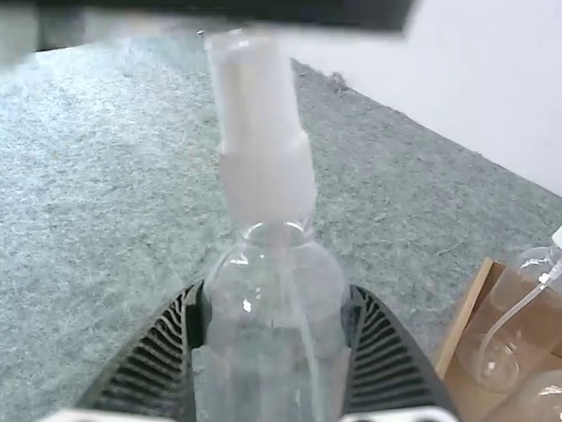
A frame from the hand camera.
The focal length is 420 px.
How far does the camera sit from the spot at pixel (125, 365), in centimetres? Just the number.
8.9

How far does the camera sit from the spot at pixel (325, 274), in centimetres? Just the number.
12.4

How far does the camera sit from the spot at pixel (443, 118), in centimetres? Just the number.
54.2

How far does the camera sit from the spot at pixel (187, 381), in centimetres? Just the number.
9.2

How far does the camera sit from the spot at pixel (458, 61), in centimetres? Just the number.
51.6

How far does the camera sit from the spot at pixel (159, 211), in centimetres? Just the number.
35.2

